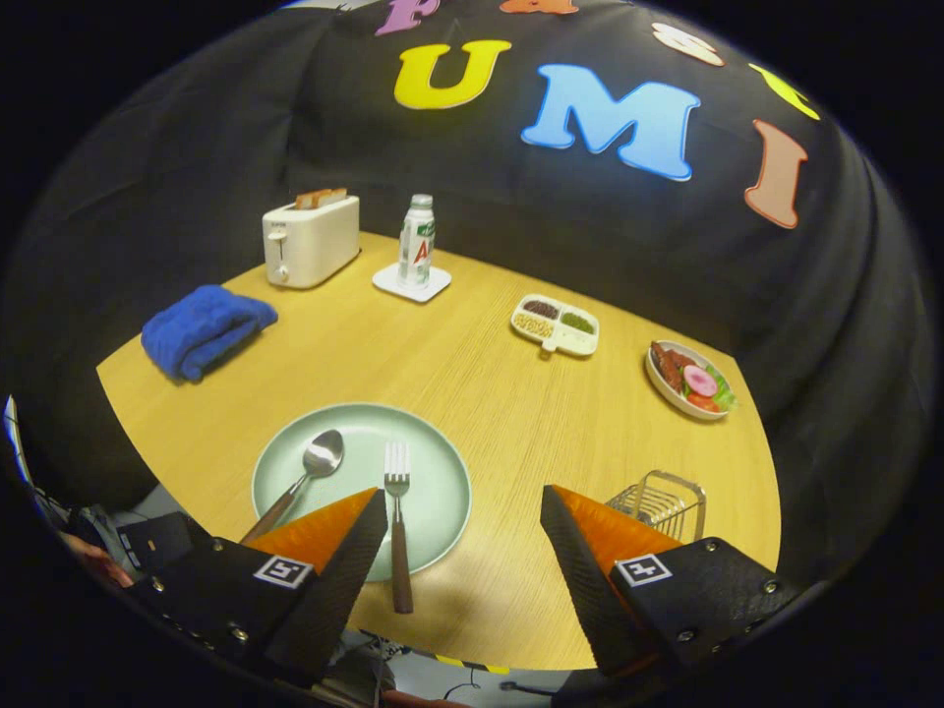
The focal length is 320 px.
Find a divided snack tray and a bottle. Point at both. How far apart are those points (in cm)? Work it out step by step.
Divided snack tray: pixel (557, 324), depth ≈ 53.0 cm
Bottle: pixel (418, 242), depth ≈ 53.9 cm
Gap across the image ≈ 29.8 cm
Depth gap = 53.9 − 53.0 = 0.9 cm
Distance = √(gap across the image² + depth gap²) = √(29.8² + 0.9²) = 29.8 cm
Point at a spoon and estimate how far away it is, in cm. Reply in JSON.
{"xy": [314, 461], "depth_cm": 26.4}
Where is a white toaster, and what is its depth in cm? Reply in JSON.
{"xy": [313, 239], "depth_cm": 51.0}
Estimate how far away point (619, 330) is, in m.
0.578
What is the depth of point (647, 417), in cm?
39.4
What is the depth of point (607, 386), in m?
0.435
